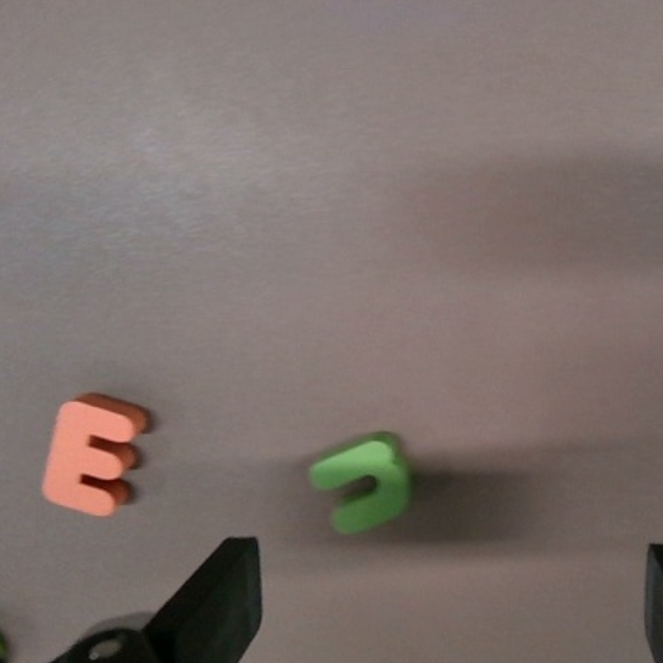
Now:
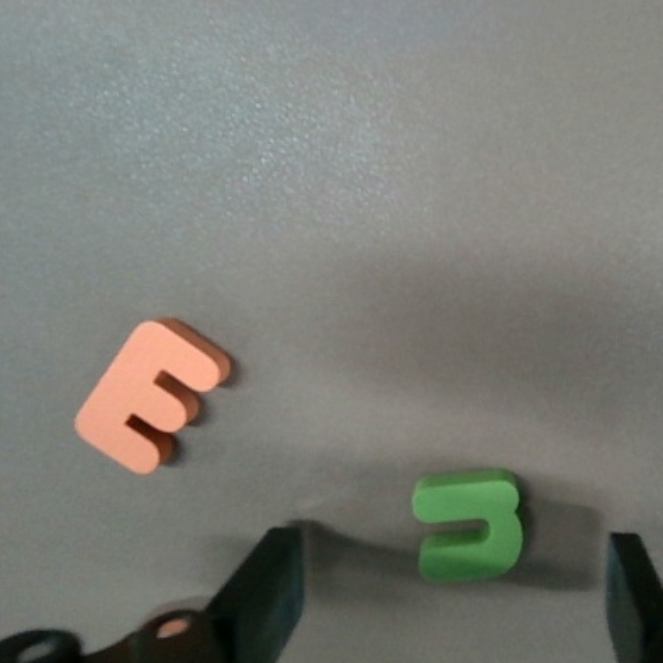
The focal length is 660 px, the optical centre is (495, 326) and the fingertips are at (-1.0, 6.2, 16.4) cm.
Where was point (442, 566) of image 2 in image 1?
[352, 520]
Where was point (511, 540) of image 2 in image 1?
[398, 485]
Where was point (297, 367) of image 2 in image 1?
[199, 402]
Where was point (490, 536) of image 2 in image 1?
[381, 487]
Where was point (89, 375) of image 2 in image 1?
[44, 454]
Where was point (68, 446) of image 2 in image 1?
[44, 511]
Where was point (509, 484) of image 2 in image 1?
[381, 441]
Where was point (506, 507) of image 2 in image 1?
[383, 460]
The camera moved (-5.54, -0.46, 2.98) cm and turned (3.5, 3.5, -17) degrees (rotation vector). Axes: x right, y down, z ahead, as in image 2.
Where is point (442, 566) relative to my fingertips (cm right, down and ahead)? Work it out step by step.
Same point in image 1: (352, 520)
Lens distortion: small
Corrected for the turn = (352, 520) rotated by (-3.5, -3.5, 17) degrees = (248, 509)
Parallax in x = 248 − 442 = -194 px
Pixels from centre = 248 − 495 = -247 px
Depth = (focal length × move right − pixels from centre × move ahead) ÷ parallax = (660 × (-5.54) − (-247) × 2.98) ÷ (-194) = (-3656.4 − (-736.06)) ÷ (-194) = -2920.34 ÷ (-194) = 15.1 cm
Right of the camera = (x − centre x) × depth ÷ focal length = (442 − 495) × 15.1 ÷ 660 = -1.2 cm
Down from the camera = (y − centre y) × depth ÷ focal length = (566 − 326) × 15.1 ÷ 660 = 5.5 cm
Offset = (right, down, depth) − fingertips = (-1.2, 5.5, 15.1) − (-1.0, 6.2, 16.4) = (-0.2, -0.7, -1.3) cm
Between the fingers? yes
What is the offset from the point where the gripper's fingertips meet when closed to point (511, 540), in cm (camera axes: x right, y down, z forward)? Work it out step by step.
Same point in image 1: (398, 485)
Lens distortion: small
Corrected for the turn = (398, 485) rotated by (-3.5, -3.5, 17) degrees = (305, 488)
Parallax in x = 305 − 511 = -206 px
Pixels from centre = 305 − 495 = -190 px
Depth = (focal length × move right − pixels from centre × move ahead) ÷ parallax = (660 × (-5.54) − (-190) × 2.98) ÷ (-206) = (-3656.4 − (-566.2)) ÷ (-206) = -3090.2 ÷ (-206) = 15.0 cm
Right of the camera = (x − centre x) × depth ÷ focal length = (511 − 495) × 15.0 ÷ 660 = 0.4 cm
Down from the camera = (y − centre y) × depth ÷ focal length = (540 − 326) × 15.0 ÷ 660 = 4.9 cm
Offset = (right, down, depth) − fingertips = (0.4, 4.9, 15.0) − (-1.0, 6.2, 16.4) = (1.4, -1.3, -1.4) cm
Between the fingers? maybe
